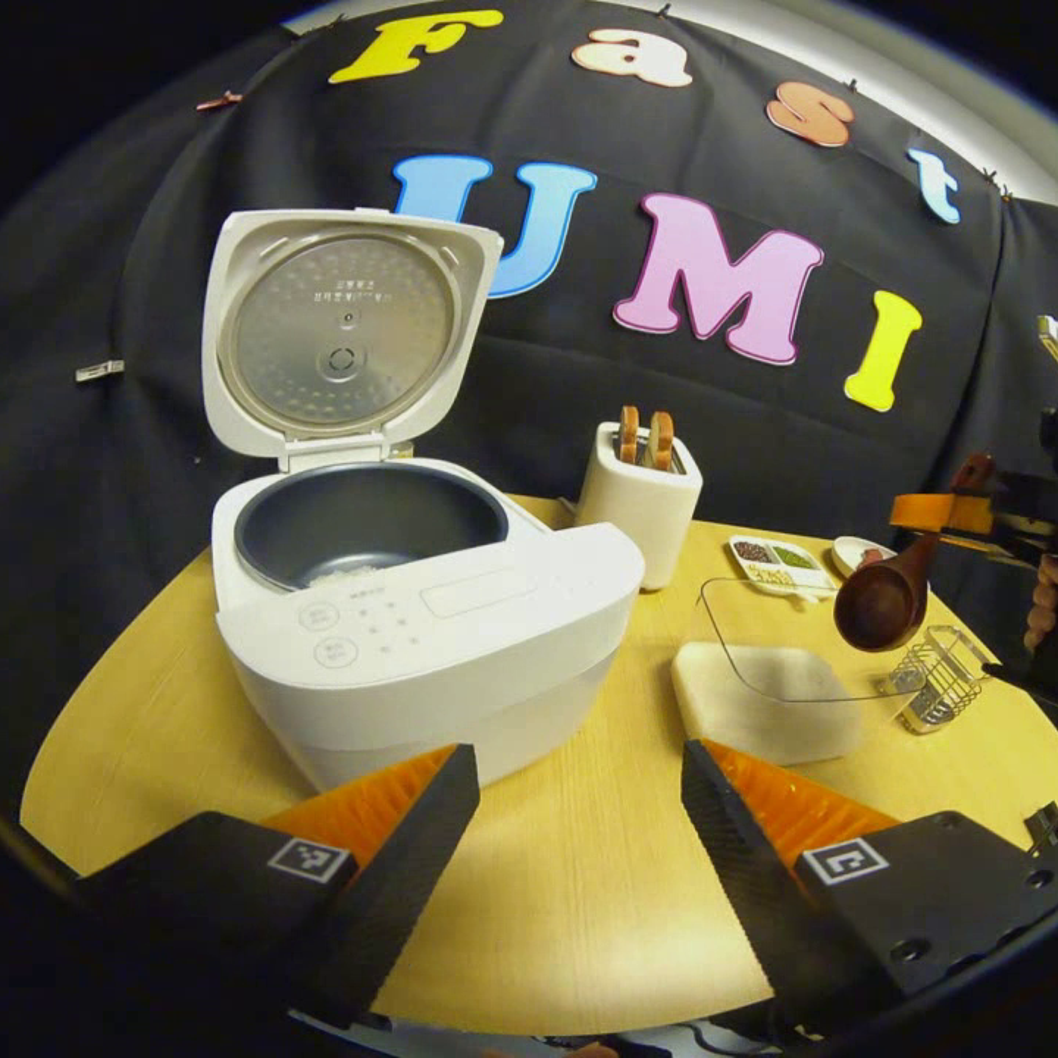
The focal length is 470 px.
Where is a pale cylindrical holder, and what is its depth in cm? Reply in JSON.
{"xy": [641, 497], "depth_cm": 50.5}
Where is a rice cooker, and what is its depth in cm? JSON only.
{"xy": [419, 619], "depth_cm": 19.1}
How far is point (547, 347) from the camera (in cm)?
68.0
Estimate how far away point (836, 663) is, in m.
0.499
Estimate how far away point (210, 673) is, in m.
0.299
